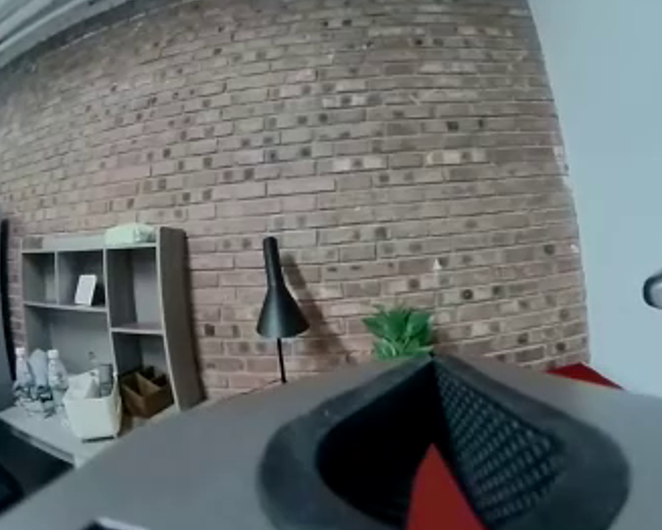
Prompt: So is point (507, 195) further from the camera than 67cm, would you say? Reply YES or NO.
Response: YES

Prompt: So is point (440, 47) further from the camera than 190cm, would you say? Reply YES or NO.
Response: NO

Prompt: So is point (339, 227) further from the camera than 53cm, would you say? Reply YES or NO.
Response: YES

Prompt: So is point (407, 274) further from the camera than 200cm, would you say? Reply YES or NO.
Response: NO

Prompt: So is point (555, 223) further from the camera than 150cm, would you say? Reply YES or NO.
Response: NO

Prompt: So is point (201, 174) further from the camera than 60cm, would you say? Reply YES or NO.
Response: YES

